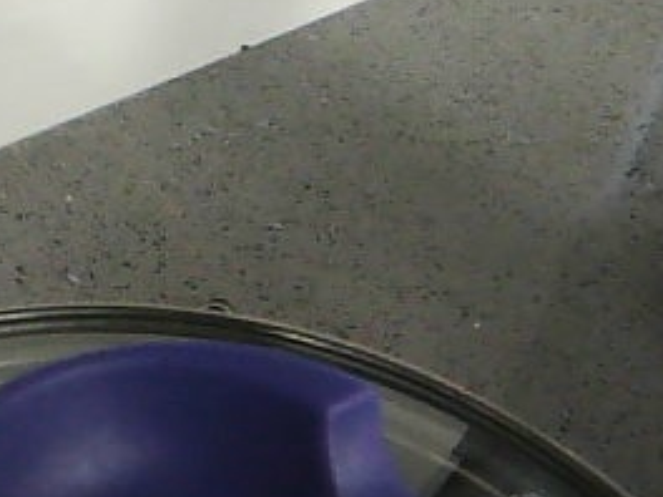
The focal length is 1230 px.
**Between the spot at (578, 279) and the spot at (468, 28), which is further from where the shot was taken?**
The spot at (468, 28).

**Distance from camera to the spot at (330, 312) minus distance to the spot at (337, 475): what is it, in meters?**
0.295 meters.

**how about the spot at (232, 249), is it farther than 0.28 meters from the camera
Write 1 for yes and 0 for no.**
1

**How do the spot at (149, 317) and the spot at (395, 304) compare, which is closer to the camera?**
The spot at (149, 317).

**What's the straight distance from the spot at (337, 475) over to the spot at (149, 317), in meters?**
0.097 meters.

**How far does the spot at (468, 28) sit from the spot at (330, 312), in meters?**
0.183 meters.

